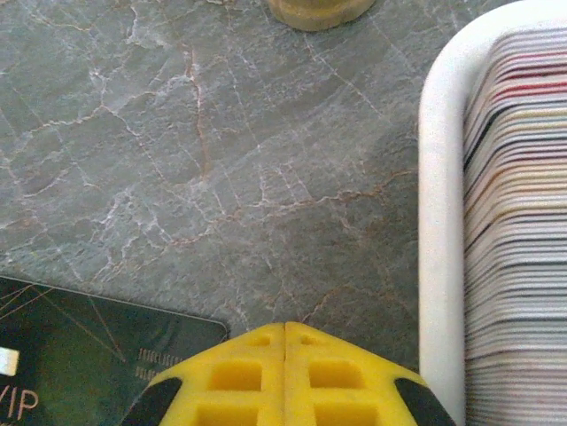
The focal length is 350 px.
Could you check if the white tray near (436, 222) is closer to the camera than 150 mm? Reply YES or NO.
Answer: YES
Depth check: which is nearer the camera, pixel (532, 232) or pixel (270, 209)?
Answer: pixel (532, 232)
How far back from the lens is pixel (28, 97)? Measure in mm.
Answer: 119 mm
Find the distance between pixel (51, 130) and the camera. Measure in mm.
Answer: 118 mm
